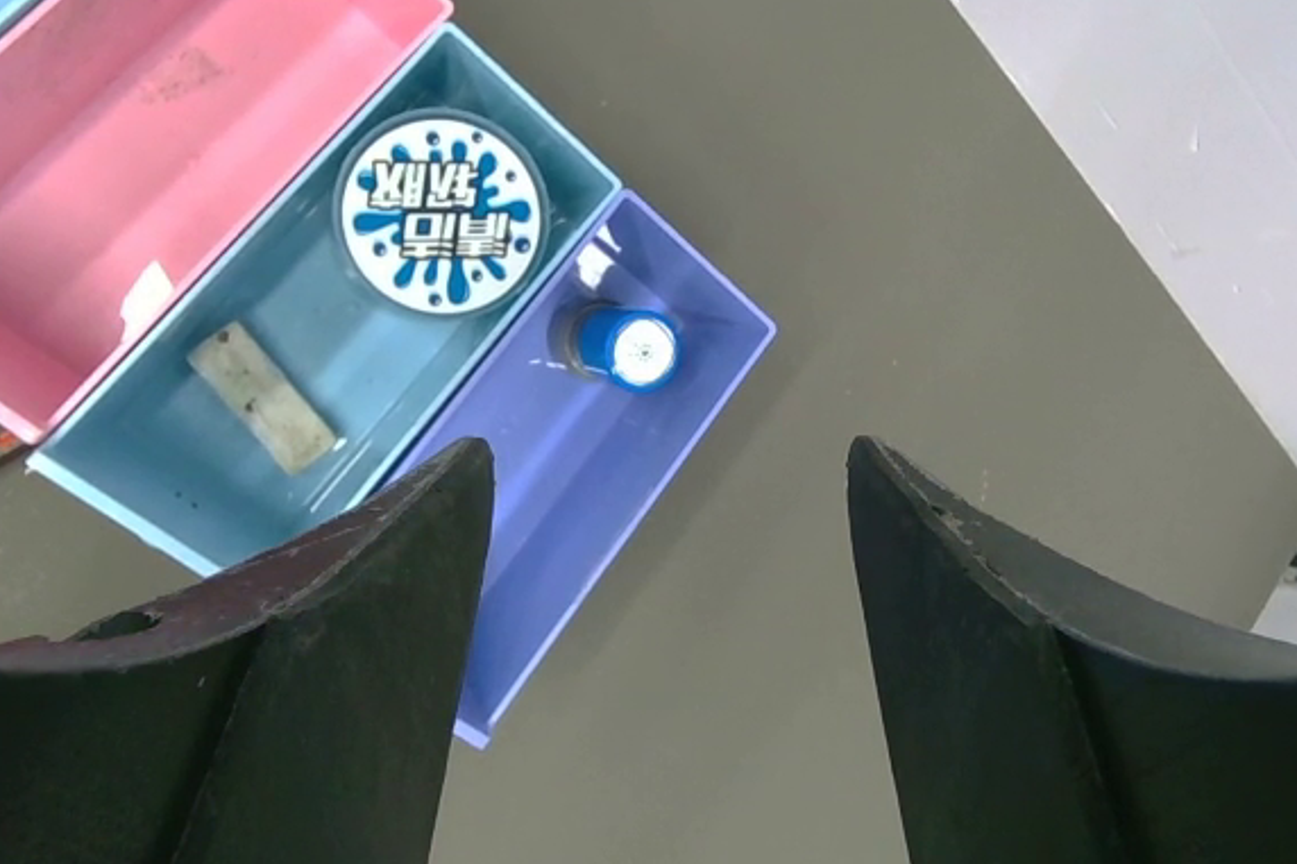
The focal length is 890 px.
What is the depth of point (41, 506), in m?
0.29
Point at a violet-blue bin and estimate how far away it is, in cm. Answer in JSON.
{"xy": [588, 452], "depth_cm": 35.6}
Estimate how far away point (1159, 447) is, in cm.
48.2
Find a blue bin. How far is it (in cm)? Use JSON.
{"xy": [155, 452], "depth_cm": 29.4}
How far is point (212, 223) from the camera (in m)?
0.30
